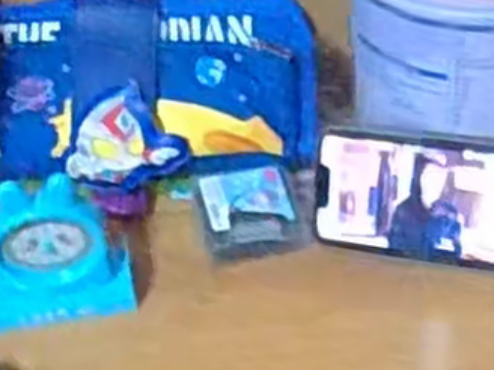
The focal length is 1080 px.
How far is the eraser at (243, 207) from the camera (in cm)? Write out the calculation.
Edges: (201, 220), (297, 202)
Physical size ≈ 5.4 cm
Apparent size = √((297 − 201)² + (220 − 202)²) = 98 px
Depth = focal length × physical size ÷ apparent size = 1080 × 5.4 ÷ 98 = 59.5 cm
